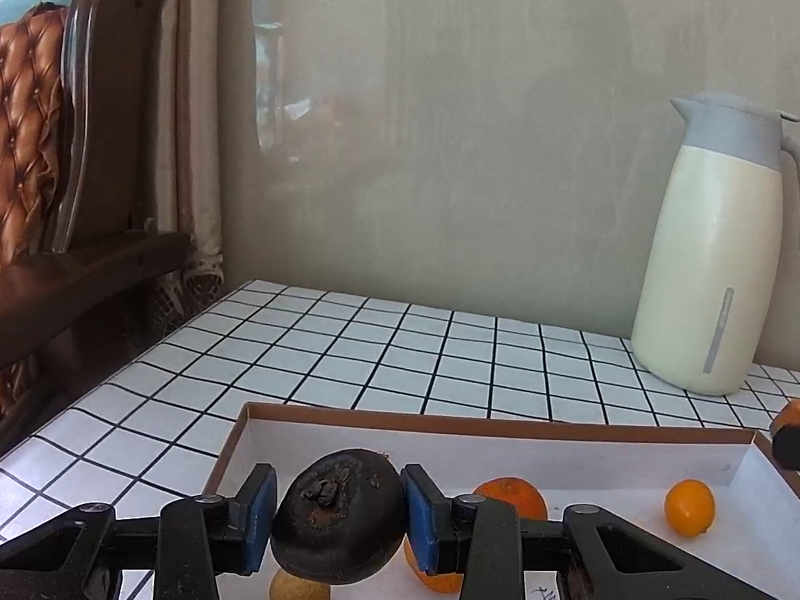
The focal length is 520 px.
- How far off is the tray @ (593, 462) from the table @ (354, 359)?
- 224 millimetres.
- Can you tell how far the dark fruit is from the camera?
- 121 millimetres.
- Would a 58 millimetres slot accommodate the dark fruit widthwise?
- Yes.
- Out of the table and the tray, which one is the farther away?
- The table.
